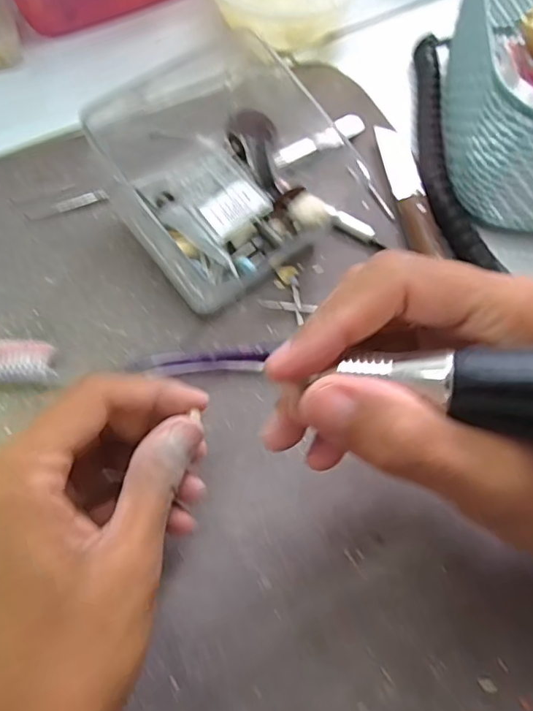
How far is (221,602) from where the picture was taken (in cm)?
22.2

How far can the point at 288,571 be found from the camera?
0.23 metres

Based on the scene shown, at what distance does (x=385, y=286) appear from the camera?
152 millimetres

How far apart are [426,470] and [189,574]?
0.414 ft

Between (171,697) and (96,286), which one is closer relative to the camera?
(171,697)

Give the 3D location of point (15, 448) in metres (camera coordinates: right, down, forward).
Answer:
(-0.080, 0.030, 0.170)

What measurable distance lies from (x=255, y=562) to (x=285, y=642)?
3.2cm

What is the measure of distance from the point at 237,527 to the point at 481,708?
0.12 meters

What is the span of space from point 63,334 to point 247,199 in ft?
0.37

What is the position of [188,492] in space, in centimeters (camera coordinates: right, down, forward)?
(-3.1, 5.4, 21.4)

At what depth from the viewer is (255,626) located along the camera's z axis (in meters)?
0.22

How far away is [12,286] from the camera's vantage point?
27.9 centimetres

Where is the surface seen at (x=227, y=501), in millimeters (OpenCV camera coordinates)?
(-17, 64, 238)

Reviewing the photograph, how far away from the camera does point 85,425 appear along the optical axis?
182 millimetres

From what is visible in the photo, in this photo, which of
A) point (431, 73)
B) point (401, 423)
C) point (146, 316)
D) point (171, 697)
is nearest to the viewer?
point (401, 423)

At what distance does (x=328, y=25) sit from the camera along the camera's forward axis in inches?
13.79

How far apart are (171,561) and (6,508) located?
0.282 ft

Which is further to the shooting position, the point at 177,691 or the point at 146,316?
the point at 146,316

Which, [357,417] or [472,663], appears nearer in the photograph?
[357,417]

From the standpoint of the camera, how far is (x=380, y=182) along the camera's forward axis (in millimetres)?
318

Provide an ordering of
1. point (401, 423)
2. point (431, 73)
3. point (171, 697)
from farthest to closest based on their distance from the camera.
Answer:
point (431, 73), point (171, 697), point (401, 423)

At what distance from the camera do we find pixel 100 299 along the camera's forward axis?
27.9cm

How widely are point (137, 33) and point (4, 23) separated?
85 millimetres
